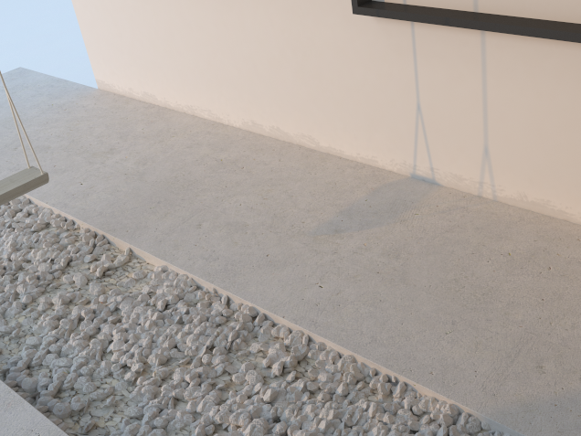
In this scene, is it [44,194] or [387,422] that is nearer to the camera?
[387,422]

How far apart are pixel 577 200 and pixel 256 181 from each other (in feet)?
4.91

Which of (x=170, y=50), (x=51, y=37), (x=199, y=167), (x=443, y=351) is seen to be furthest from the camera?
(x=51, y=37)

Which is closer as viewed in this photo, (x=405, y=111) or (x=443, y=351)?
(x=443, y=351)

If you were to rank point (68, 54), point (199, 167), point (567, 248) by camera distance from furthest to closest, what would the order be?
point (68, 54), point (199, 167), point (567, 248)

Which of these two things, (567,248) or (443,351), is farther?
(567,248)

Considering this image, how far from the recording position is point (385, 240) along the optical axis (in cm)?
321

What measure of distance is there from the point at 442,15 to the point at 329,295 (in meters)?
1.11

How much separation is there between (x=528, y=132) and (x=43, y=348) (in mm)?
1997

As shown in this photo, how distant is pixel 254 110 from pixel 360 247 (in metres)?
1.35

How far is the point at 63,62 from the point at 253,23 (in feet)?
16.7

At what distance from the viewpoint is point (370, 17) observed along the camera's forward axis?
134 inches

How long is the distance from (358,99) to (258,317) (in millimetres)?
1245

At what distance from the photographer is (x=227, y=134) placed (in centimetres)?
440

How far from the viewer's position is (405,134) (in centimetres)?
356

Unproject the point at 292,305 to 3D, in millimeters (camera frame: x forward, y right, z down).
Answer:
(2930, 9, 320)

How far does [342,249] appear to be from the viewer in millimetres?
3206

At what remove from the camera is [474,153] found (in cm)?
332

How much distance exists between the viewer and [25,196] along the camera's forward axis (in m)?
4.16

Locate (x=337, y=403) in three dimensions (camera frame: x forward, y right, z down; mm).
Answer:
(2471, 146, 576)

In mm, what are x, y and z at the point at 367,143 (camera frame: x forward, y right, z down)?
(3760, 359, -346)

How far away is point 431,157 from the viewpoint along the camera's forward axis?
138 inches

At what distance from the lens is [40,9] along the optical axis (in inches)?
422
